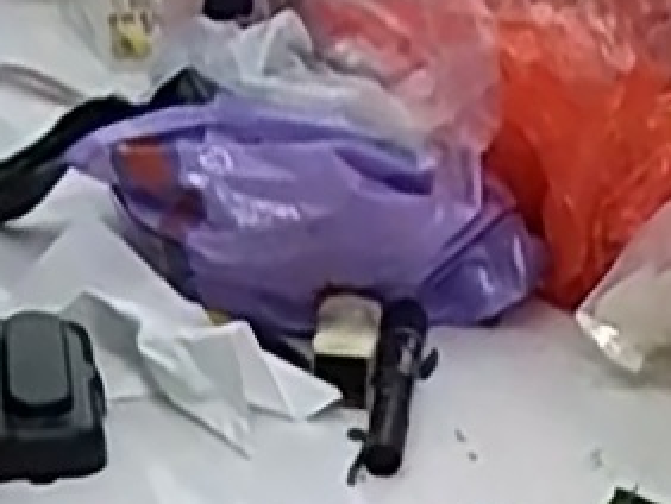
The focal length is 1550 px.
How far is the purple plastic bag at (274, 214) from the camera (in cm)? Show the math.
Edges: (67, 155), (541, 273)
True span ≈ 22.9 cm
Span in the image = √((541 − 67)² + (273 − 155)²) = 488 px
Depth = focal length × true span / span in the image = 1550 × 22.9 / 488 = 72.7 cm
